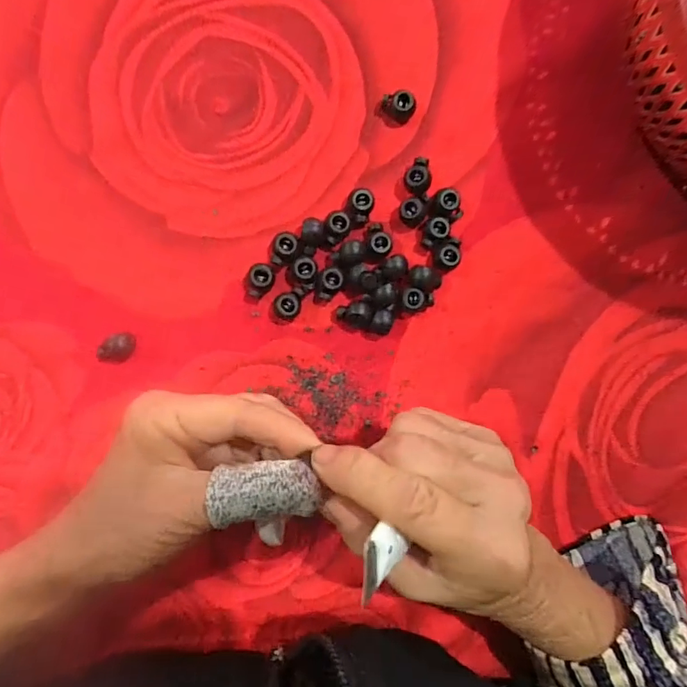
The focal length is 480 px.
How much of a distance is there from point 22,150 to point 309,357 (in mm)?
184

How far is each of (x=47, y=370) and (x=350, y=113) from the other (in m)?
0.219

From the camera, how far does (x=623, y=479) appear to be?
295 mm

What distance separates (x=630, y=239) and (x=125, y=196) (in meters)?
0.298

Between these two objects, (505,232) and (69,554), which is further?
(505,232)

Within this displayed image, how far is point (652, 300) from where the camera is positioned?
30.2 cm

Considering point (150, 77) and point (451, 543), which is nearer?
point (451, 543)

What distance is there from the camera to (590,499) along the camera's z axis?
0.296 meters

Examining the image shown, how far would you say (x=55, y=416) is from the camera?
0.251 m

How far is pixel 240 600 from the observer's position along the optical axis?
0.262 metres

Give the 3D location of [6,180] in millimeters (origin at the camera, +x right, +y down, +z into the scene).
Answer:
(-174, -84, 245)

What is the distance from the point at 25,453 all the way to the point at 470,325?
0.255 m

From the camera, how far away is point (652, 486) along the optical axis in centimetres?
29.9

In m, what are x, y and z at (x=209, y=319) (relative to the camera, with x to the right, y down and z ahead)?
(-0.075, -0.013, 0.267)

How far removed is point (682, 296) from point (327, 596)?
282 mm

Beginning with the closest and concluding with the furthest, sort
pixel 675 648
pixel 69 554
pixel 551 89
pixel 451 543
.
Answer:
pixel 451 543
pixel 69 554
pixel 675 648
pixel 551 89

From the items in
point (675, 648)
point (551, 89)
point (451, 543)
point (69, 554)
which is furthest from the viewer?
point (551, 89)

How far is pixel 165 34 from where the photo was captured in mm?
256

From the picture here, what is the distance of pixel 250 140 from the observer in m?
0.268

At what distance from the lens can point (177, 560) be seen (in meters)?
0.260

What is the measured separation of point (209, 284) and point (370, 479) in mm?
149

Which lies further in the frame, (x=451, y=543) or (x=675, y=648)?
(x=675, y=648)

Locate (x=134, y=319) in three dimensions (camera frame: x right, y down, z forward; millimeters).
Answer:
(-114, -13, 259)
